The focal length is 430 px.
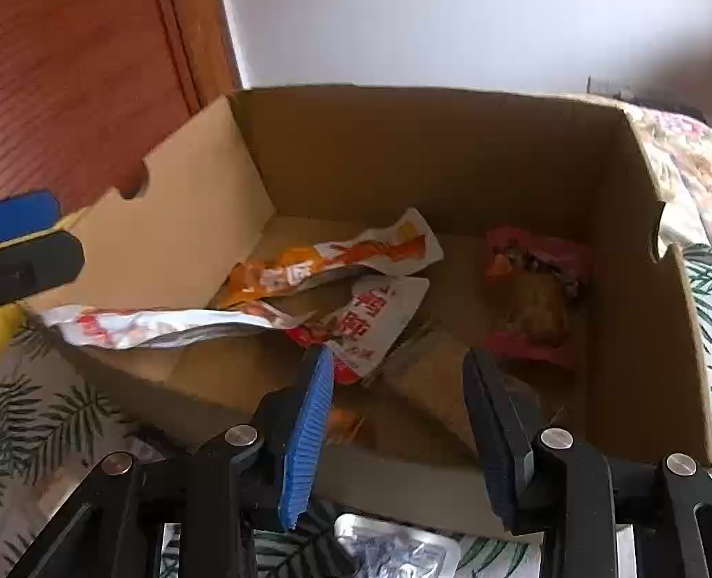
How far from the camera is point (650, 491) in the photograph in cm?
5.9

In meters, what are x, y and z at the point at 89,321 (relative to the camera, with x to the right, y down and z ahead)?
(-0.131, 0.019, 0.179)

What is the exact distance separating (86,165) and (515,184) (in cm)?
93.6

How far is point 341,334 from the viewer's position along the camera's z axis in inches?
10.61

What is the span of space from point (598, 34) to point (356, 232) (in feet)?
5.679

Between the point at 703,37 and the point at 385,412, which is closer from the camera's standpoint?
the point at 385,412

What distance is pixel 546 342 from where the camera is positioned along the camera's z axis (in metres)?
0.227

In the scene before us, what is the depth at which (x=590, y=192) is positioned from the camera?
0.848ft

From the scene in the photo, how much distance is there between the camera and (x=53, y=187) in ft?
2.436

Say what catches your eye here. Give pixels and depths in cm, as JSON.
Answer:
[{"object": "corrugated cardboard box", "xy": [651, 342], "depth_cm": 13.9}, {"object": "orange-white pouch", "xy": [332, 262], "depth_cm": 30.5}, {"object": "pink bag", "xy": [537, 300], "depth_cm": 24.0}]

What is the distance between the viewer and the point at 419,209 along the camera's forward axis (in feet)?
1.068

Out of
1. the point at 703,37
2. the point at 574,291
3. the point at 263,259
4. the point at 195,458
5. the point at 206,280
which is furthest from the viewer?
the point at 703,37

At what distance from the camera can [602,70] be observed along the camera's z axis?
1449 millimetres

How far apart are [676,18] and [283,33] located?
1.850m

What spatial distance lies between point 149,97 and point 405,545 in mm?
1136

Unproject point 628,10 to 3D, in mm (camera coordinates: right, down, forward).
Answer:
(1104, -1132, 1199)

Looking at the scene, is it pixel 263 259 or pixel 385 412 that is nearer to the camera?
pixel 385 412

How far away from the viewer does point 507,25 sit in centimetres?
146.9
